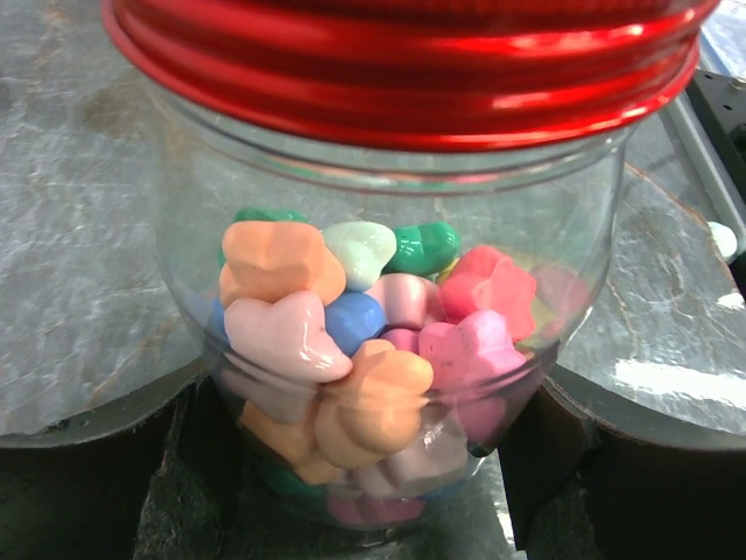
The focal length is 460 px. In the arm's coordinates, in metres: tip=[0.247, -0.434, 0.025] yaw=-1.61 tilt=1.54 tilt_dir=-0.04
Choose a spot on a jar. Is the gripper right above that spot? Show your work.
Jar: at (385, 350)
Going straight down, the gripper lands at: (368, 359)
Gap right in the picture ~ -0.007 m (measured parallel to the ground, though from here the point appears right of the landing spot)
Gap up in the picture ~ -0.038 m
Picture right, in the arm's axes = (cos(yaw), sin(yaw)) = (cos(-1.61), sin(-1.61)) = (-0.039, -0.999)
Picture up, in the arm's axes = (-sin(yaw), cos(yaw)) = (0.999, -0.039)
Move = gap right * picture right + gap up * picture up = -0.007 * (-0.039, -0.999) + (-0.038) * (0.999, -0.039) = (-0.038, 0.008) m
New position = tip + move = (0.247, -0.434) + (-0.038, 0.008) = (0.209, -0.426) m
Length of the move = sqrt((-0.038)**2 + 0.008**2) = 0.039 m
Lined up (within 0.02 m)? 0.039 >= 0.02, so no
